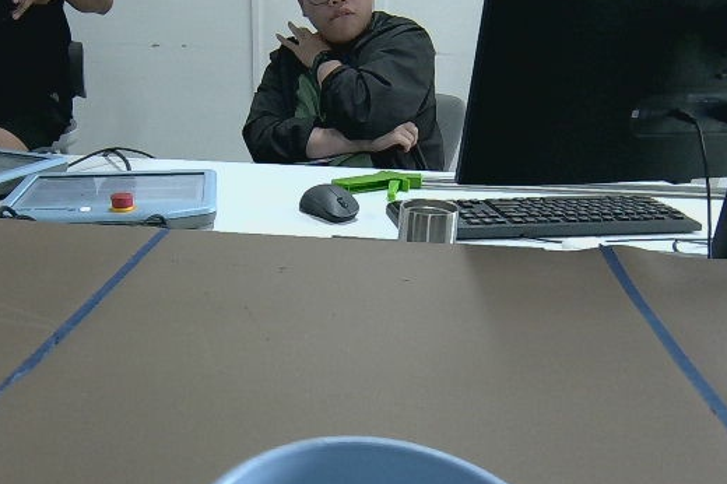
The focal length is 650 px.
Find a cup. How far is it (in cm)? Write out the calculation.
Pixel: (428, 220)
Endpoints: (398, 219), (455, 222)
Size in pixels = √((455 − 398)² + (222 − 219)²) = 57 px
True size ≈ 5.5 cm
Depth = focal length × true size ÷ size in pixels = 650 × 5.5 ÷ 57 = 62.7 cm
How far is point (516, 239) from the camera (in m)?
0.90
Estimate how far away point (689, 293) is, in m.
0.51
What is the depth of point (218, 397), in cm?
36.0
